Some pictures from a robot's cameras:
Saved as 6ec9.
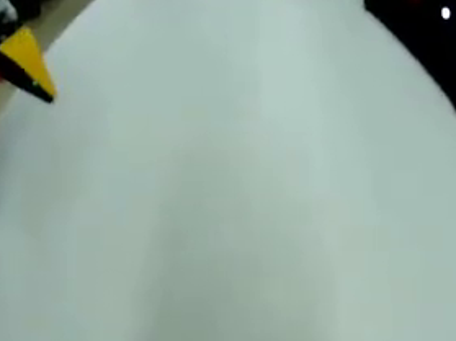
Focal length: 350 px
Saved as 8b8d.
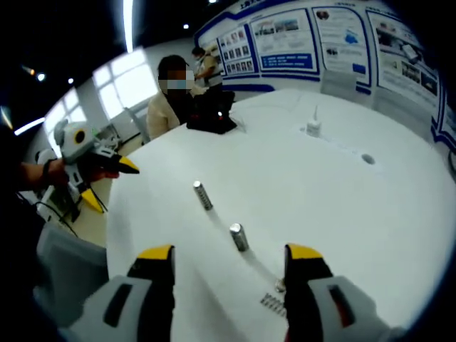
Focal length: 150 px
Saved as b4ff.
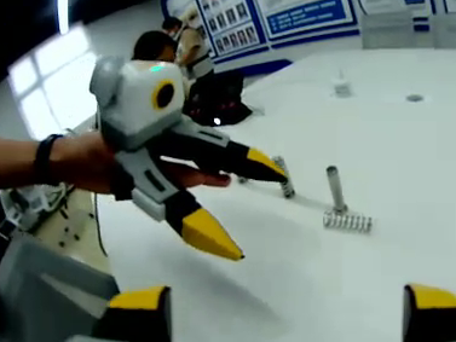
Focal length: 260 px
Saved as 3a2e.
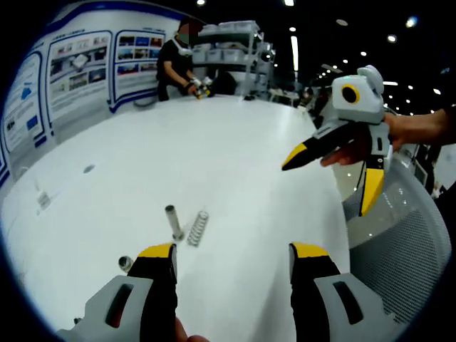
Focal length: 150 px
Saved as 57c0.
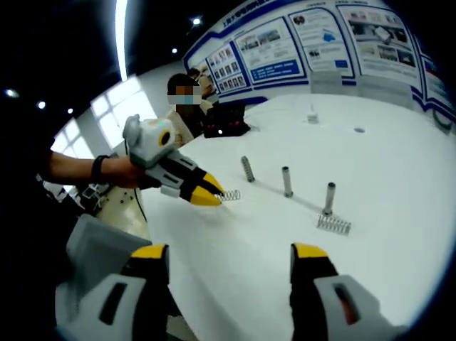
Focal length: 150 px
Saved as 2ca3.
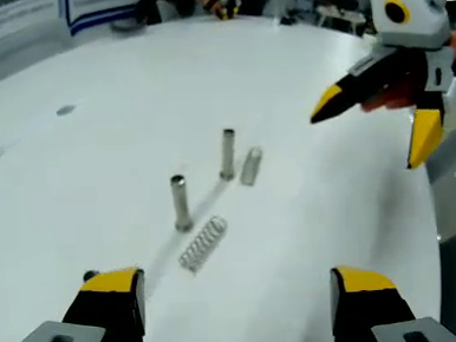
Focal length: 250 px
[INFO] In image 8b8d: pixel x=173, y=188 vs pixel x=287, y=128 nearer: Pixel x=173, y=188.
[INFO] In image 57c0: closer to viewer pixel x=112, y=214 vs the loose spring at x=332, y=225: The loose spring at x=332, y=225.
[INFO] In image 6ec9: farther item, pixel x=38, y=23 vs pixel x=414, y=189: Pixel x=38, y=23.
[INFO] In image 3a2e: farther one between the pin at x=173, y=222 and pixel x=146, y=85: Pixel x=146, y=85.
